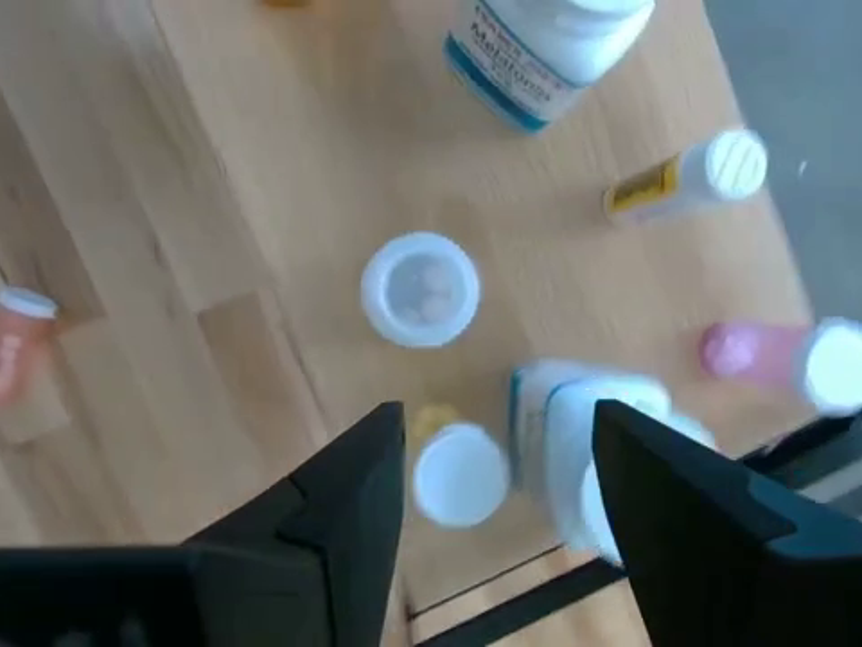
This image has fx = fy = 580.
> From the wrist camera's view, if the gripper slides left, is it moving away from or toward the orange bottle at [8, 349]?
toward
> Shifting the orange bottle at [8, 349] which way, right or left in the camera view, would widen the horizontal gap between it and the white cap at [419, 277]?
left
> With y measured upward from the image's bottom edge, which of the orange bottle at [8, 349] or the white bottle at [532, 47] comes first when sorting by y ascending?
the orange bottle
